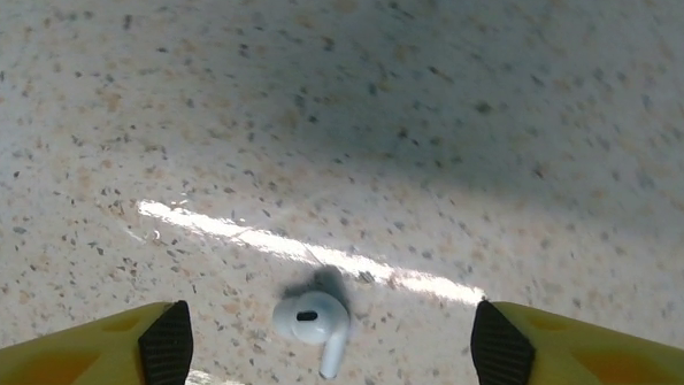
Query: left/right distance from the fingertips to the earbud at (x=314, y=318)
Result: Left: 0.004 m
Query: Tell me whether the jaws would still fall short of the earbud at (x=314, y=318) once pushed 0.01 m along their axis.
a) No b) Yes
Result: b
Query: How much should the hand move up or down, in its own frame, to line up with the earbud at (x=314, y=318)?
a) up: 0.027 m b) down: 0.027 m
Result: b
